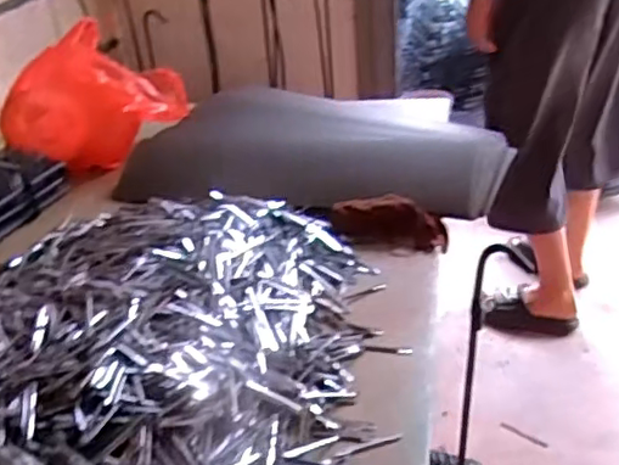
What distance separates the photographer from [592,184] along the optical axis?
162.2 centimetres

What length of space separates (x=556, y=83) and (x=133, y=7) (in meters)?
1.09

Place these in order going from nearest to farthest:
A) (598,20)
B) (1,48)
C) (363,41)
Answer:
(598,20) → (1,48) → (363,41)

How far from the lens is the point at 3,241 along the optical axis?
1127 millimetres

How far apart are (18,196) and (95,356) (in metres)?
0.56

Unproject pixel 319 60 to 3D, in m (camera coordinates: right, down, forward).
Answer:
(0.024, -0.433, 1.800)

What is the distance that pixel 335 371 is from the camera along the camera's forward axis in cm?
78.0

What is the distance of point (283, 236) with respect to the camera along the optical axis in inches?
39.80

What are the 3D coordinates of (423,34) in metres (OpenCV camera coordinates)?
(0.403, -0.696, 2.521)

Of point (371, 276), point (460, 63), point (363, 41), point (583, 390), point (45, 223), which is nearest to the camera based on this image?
point (371, 276)

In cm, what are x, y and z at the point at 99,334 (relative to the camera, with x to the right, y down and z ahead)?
(-21.2, 10.3, 72.1)

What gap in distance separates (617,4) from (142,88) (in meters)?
0.91

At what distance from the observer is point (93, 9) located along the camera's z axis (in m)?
2.17

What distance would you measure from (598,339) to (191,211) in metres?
1.01

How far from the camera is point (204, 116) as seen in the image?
139.8cm

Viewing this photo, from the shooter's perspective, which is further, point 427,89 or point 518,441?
point 427,89

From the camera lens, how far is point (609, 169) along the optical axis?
1611mm

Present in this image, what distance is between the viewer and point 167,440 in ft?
2.19

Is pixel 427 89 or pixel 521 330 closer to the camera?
pixel 521 330

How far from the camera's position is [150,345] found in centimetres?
72.3

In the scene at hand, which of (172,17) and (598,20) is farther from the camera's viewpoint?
(172,17)

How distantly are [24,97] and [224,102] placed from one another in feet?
1.24

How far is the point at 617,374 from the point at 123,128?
1127 mm
